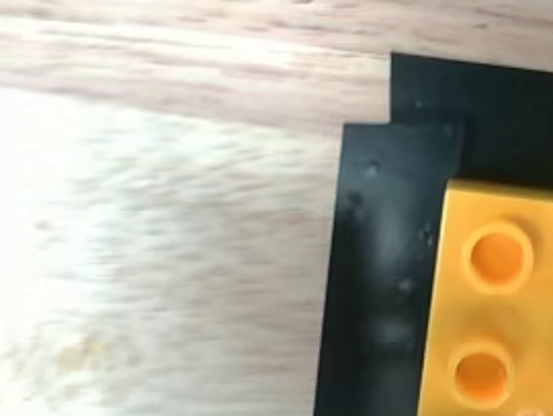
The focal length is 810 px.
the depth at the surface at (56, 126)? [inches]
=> 5.8 inches from the camera.
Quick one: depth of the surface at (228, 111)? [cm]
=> I'd estimate 13.9 centimetres.
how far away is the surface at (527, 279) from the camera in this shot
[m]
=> Close to 0.108 metres.
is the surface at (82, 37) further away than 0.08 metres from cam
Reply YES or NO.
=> YES.
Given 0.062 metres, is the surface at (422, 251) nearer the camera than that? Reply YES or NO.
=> NO.
